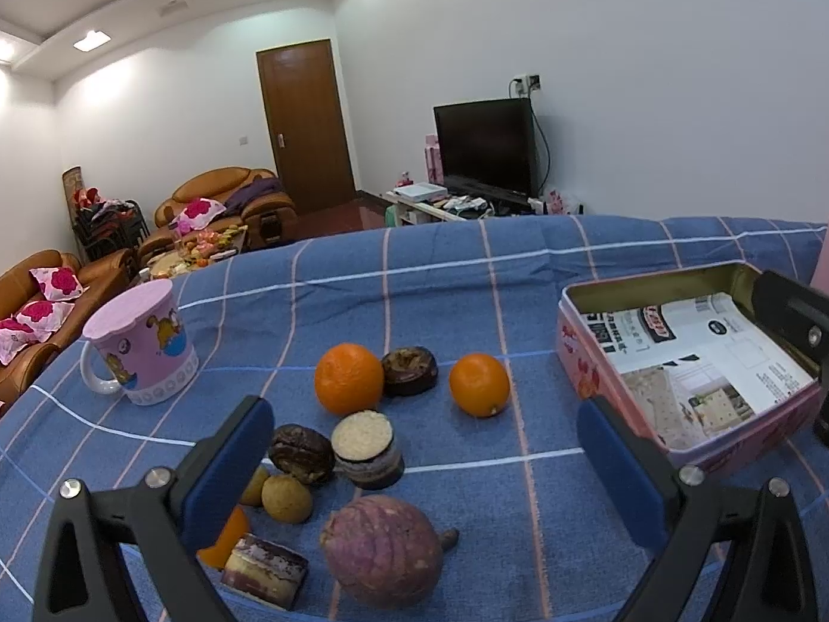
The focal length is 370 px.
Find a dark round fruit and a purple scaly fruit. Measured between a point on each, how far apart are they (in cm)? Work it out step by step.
Dark round fruit: pixel (411, 371), depth ~ 23.6 cm
Purple scaly fruit: pixel (382, 551), depth ~ 10.1 cm
Gap across the image ~ 3.8 cm
Depth gap = 23.6 - 10.1 = 13.5 cm
Total distance = sqrt(gap across the image**2 + depth gap**2) = sqrt(3.8**2 + 13.5**2) = 14.0 cm
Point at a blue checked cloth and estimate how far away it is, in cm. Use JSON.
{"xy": [494, 275], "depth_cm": 30.0}
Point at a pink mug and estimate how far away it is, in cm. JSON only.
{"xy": [142, 344], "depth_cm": 23.1}
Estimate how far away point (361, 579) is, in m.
0.096
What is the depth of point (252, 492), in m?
0.158
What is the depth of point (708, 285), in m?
0.249
